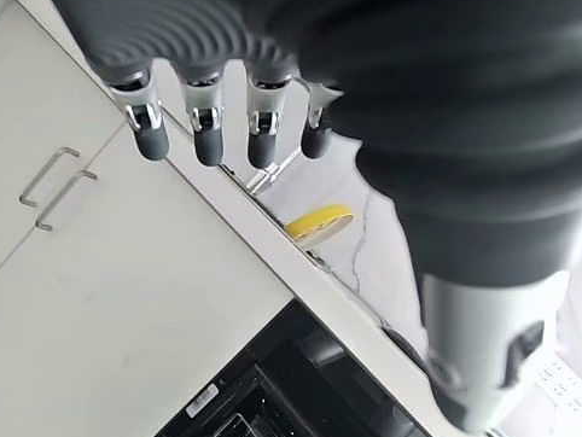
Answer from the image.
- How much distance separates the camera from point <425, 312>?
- approximately 3.0 inches
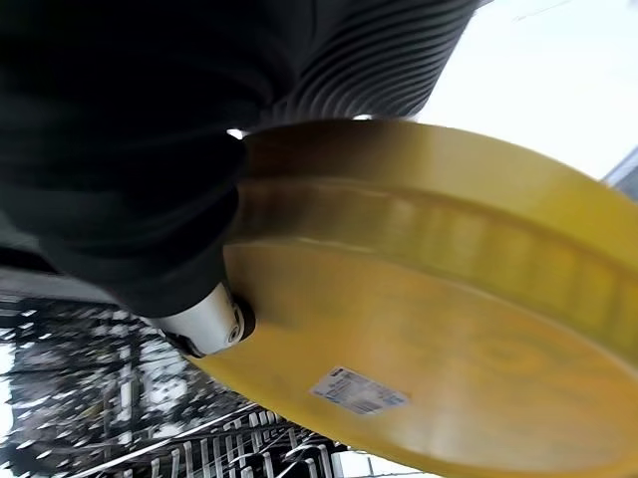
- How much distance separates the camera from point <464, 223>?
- approximately 2.6 inches
